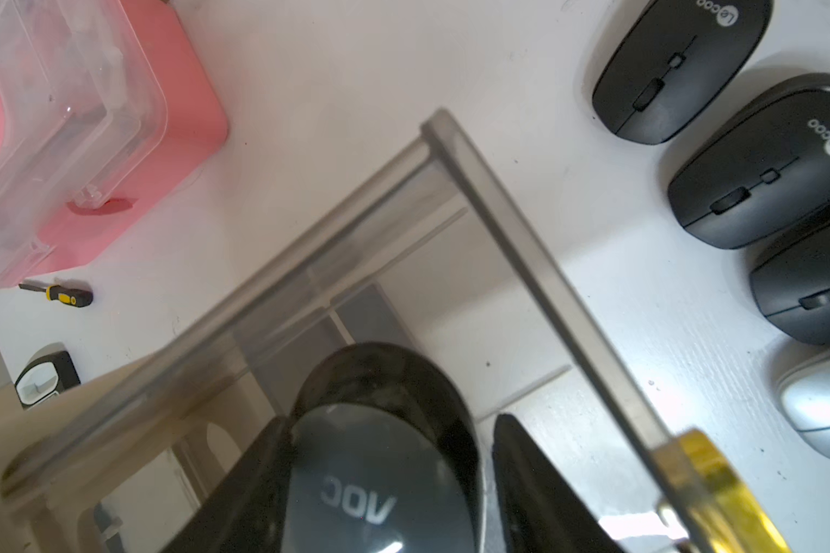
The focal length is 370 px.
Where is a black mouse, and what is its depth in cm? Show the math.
Pixel: (691, 41)
Opposite edges: (639, 17), (726, 83)
Size in pixels = √((726 - 639)² + (83 - 17)²) = 109 px
Physical size ≈ 5.6 cm
Distance = focal length · physical size / size in pixels = 370 · 5.6 / 109 = 19.0 cm
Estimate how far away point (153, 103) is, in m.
0.258
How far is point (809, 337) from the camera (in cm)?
19.8
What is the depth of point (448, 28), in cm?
26.0
